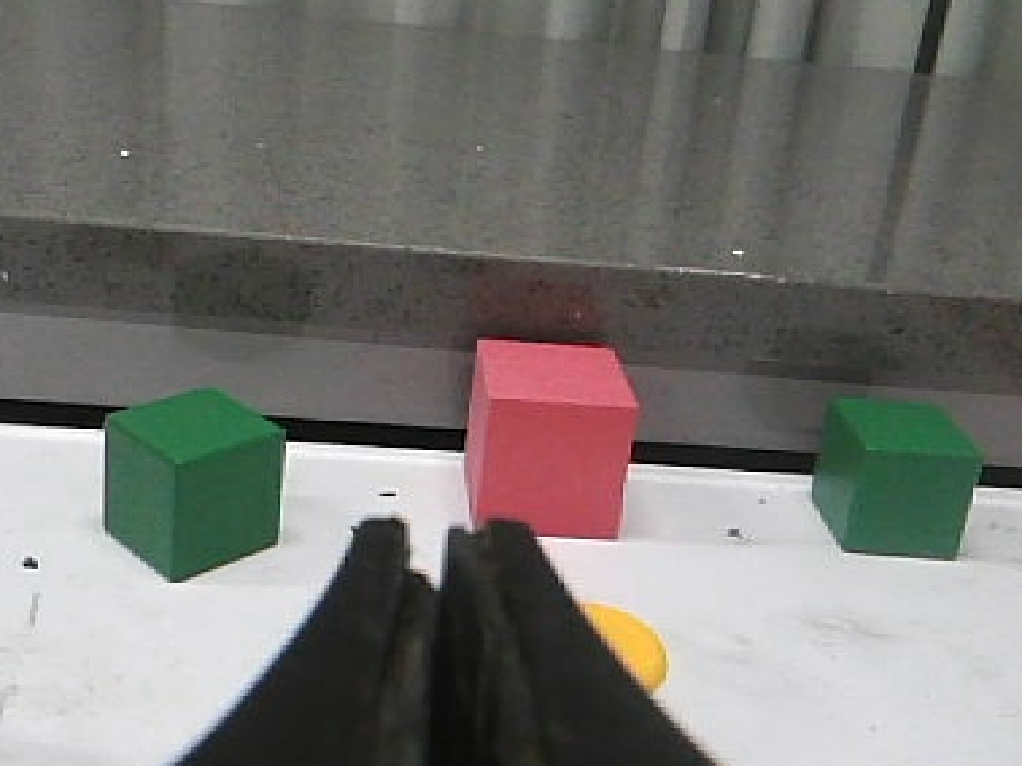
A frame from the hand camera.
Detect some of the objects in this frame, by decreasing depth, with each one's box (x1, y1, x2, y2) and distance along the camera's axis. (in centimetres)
green block: [812, 399, 982, 558], 53.6 cm
pink block: [464, 340, 639, 539], 51.5 cm
green block: [105, 388, 286, 580], 46.7 cm
yellow round object: [582, 601, 669, 693], 34.6 cm

